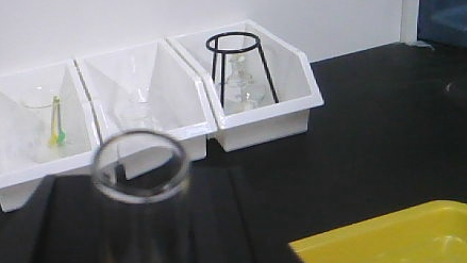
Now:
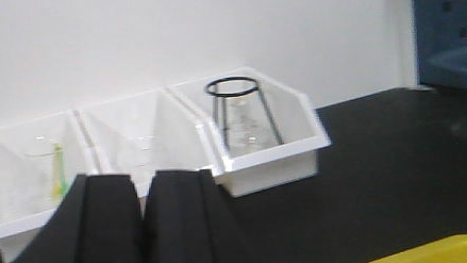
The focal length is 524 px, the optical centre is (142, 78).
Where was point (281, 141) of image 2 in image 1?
[276, 98]
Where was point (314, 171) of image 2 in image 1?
[305, 128]
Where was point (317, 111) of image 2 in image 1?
[313, 66]
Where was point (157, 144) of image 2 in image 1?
[155, 97]
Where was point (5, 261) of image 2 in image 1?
[5, 209]
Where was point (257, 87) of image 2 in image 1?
[258, 44]
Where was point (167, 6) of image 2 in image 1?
out of view
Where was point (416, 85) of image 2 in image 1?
[414, 41]
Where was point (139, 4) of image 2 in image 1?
out of view
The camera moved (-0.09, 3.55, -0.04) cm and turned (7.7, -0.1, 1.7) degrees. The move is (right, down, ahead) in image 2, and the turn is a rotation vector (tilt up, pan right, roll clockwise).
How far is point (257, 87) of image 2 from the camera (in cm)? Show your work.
Same point in image 1: (258, 44)
Lens distortion: small
Without the rotation = (258, 44) rotated by (-7.7, 0.1, -1.7) degrees = (259, 111)
Disparity in y = 111 - 87 = 24 px
Pixels from centre = 111 - 78 = 33 px
Depth = (focal length * move down - pixels from centre * move ahead) / disparity = (524 * 3.55 - 33 * (-0.04)) / 24 = (1860.2 - (-1.32)) / 24 = 1861.52 / 24 = 77.6 cm
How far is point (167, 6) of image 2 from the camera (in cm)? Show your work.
Same point in image 1: out of view, so can't triangulate
Depth ~ 85.2 cm
